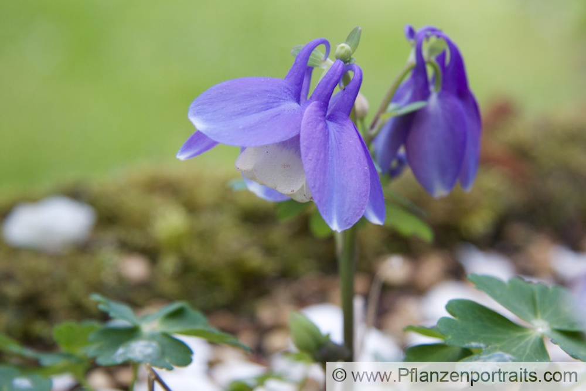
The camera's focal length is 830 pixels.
Between the columbine foliage at (x=151, y=335) and the purple columbine flower at (x=295, y=139), the one lying at greater depth is the columbine foliage.
The picture puts the second columbine flower at (x=433, y=123) at a depth of 192 mm.
In this image, the depth of the spot at (x=350, y=191) is roughly 158 mm.
The z-distance from the camera to the green stem at (x=347, y=282) is 199 mm.
The camera is separated from the green leaf at (x=490, y=332) by 181 mm.
Of the spot at (x=336, y=187) and the spot at (x=428, y=125), the one sitting further away is the spot at (x=428, y=125).
From the lens, the spot at (x=423, y=126) is about 193 mm away.
